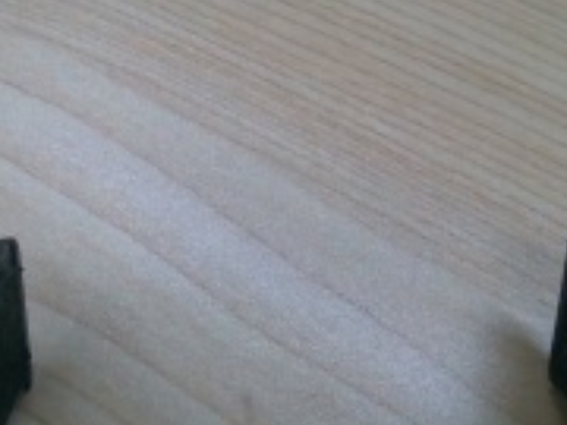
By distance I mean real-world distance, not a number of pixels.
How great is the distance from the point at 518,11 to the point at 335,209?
6.4cm

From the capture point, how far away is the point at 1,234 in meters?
0.111

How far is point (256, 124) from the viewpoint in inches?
4.98

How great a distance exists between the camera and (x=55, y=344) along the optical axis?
0.336 feet

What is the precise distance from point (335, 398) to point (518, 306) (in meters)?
0.034

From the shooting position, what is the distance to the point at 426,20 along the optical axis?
14.3 cm

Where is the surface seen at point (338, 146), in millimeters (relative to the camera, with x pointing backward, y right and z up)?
(-126, 10, 12)

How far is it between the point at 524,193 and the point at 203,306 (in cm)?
6.0

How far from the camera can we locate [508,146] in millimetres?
129

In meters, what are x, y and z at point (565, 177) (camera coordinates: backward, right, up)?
(-0.126, 0.050, 0.006)

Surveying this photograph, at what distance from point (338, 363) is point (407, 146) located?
0.044 meters

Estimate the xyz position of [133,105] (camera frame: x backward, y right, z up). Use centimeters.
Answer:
(-12.6, -2.8, 2.0)

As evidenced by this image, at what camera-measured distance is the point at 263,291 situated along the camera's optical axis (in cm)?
11.0

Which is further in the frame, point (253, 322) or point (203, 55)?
point (203, 55)

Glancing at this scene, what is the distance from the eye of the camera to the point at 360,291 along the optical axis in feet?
0.366

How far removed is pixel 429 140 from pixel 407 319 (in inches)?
1.41

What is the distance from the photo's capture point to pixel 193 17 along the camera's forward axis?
139mm

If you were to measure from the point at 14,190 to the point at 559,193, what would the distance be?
0.313 ft

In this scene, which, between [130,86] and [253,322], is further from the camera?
[130,86]

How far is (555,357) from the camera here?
103 millimetres

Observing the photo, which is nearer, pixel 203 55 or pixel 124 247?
pixel 124 247
